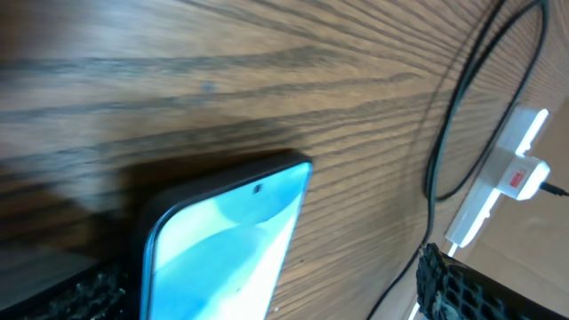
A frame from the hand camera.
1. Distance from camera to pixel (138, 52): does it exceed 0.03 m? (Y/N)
Y
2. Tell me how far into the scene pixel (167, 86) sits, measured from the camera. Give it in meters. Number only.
0.080
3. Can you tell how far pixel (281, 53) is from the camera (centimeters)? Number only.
9.9
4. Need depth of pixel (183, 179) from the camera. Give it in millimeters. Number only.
96
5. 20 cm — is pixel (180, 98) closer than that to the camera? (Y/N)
Y
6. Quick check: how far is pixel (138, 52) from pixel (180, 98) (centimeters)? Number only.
1.6
